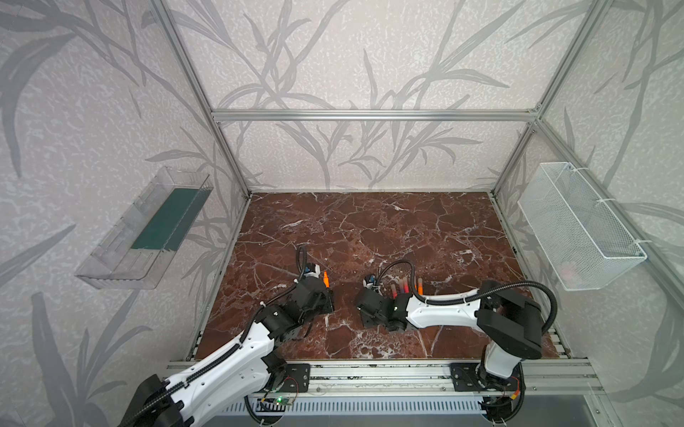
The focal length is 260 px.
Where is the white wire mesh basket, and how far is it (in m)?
(580, 251), 0.785 m
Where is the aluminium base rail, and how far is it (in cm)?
(429, 378), 76.6 cm
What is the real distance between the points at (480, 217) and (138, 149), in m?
1.211
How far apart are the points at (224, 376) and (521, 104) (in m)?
1.190
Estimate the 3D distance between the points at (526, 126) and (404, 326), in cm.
90.5
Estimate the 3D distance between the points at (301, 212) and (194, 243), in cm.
41.7
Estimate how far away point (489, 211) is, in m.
1.171
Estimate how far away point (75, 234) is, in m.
0.529
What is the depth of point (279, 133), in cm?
104.9
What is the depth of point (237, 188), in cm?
120.3
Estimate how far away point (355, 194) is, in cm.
124.6
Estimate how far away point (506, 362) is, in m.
0.573
